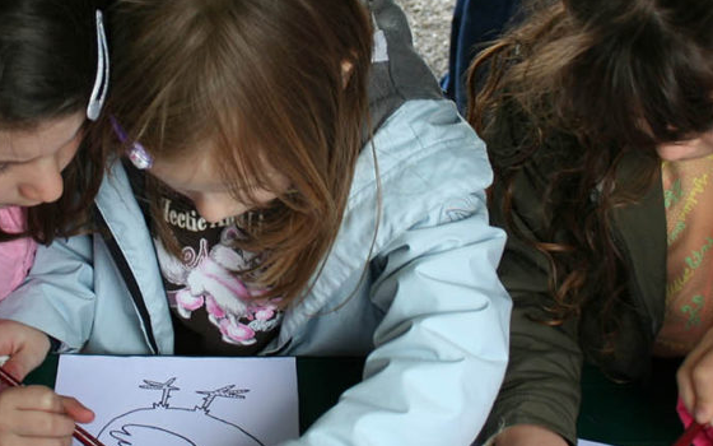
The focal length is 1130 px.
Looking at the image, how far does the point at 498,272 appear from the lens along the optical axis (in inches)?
39.7

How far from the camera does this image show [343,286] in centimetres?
95

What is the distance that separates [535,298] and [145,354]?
0.35 m

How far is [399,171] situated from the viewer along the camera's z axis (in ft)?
2.97

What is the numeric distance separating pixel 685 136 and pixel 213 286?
0.42 meters

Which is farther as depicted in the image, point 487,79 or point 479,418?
point 487,79

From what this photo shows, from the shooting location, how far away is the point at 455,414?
0.85 metres

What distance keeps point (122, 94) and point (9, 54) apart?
0.08 meters

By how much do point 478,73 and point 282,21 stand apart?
2.37 feet

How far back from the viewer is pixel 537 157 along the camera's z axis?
3.27 ft

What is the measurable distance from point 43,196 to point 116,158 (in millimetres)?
90

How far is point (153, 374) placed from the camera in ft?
3.05

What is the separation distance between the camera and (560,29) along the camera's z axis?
908mm

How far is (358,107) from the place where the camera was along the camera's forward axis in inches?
34.1

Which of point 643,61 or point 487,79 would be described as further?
point 487,79

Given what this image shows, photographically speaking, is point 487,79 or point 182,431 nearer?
point 182,431

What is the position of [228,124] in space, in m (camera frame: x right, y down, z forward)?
(-0.09, -0.07, 0.78)

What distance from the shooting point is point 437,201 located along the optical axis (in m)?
0.90

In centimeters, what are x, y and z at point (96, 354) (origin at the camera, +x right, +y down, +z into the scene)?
(-22, 11, 96)

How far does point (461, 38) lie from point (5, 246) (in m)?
1.21

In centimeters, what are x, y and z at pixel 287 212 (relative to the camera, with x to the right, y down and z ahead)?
(-6, -1, 91)
